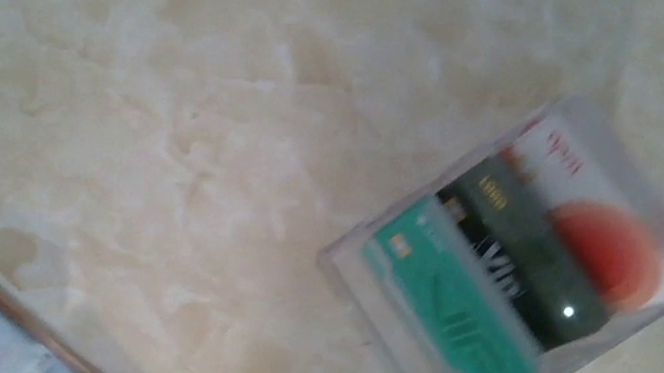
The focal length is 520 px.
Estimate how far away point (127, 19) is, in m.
0.30
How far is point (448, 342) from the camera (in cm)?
24.6
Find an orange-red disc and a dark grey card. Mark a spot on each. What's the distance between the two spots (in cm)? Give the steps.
Orange-red disc: pixel (594, 228), depth ~ 21.8 cm
Dark grey card: pixel (522, 261), depth ~ 22.6 cm
Offset in the image plane ~ 3.1 cm
Depth offset = 22.6 - 21.8 = 0.8 cm
Straight-line distance = sqrt(offset in the image plane**2 + depth offset**2) = sqrt(3.1**2 + 0.8**2) = 3.2 cm
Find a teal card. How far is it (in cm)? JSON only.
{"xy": [449, 301], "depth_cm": 23.3}
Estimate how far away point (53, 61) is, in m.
0.29
